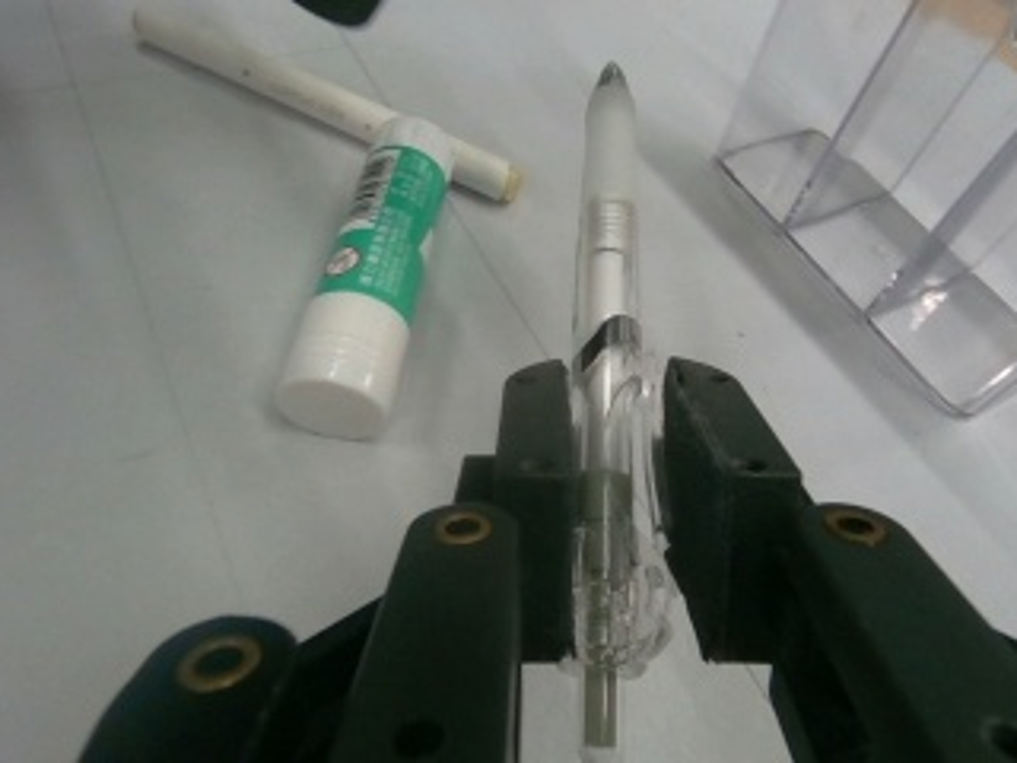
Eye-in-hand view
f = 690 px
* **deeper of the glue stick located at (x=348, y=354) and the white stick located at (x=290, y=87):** white stick
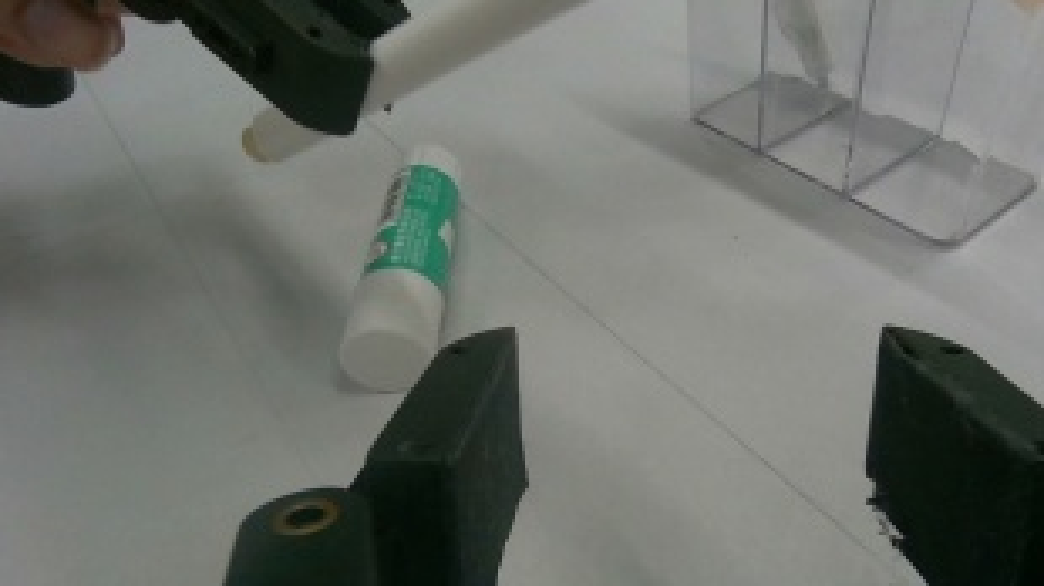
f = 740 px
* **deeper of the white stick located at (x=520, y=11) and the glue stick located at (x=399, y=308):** glue stick
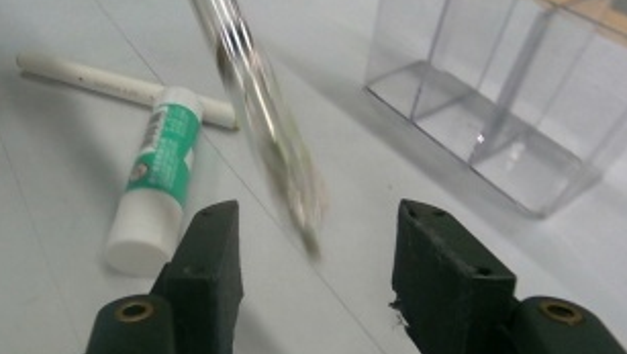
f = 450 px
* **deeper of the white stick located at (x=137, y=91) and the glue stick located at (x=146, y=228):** white stick
